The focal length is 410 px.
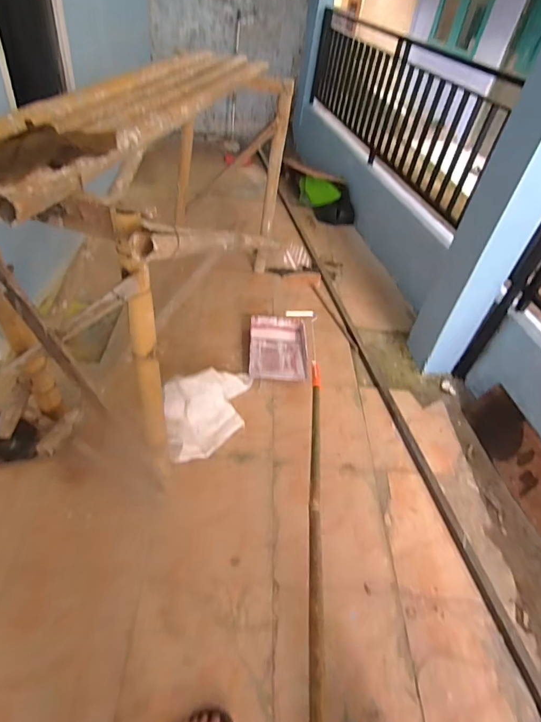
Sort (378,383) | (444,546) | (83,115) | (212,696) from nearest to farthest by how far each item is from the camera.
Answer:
1. (83,115)
2. (212,696)
3. (444,546)
4. (378,383)

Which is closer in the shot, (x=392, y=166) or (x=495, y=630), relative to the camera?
(x=495, y=630)

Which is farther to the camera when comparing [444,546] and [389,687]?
[444,546]

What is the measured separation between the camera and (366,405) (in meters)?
1.96

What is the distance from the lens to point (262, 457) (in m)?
1.75

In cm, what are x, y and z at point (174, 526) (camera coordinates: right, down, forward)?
(-33.3, 52.4, 155.1)

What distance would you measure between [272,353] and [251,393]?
0.826 feet

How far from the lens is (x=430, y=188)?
7.482 ft

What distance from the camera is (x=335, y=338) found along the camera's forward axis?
222.8 centimetres

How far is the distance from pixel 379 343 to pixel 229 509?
1.16 m

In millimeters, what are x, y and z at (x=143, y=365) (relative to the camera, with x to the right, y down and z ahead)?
(-341, -11, 1121)

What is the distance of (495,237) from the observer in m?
1.58

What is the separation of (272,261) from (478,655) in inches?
74.33

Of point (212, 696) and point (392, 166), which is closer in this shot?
point (212, 696)

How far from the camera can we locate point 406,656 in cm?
141.7

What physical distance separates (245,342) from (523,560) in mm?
1344

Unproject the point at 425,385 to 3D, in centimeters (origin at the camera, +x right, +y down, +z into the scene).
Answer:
(75.4, 7.3, 210.6)

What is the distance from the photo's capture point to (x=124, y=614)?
1.41m

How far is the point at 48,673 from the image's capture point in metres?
1.31

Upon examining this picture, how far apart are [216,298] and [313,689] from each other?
1.83 meters

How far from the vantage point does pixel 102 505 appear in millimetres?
1570

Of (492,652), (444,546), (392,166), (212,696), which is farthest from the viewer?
(392,166)

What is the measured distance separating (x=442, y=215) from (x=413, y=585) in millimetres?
1733
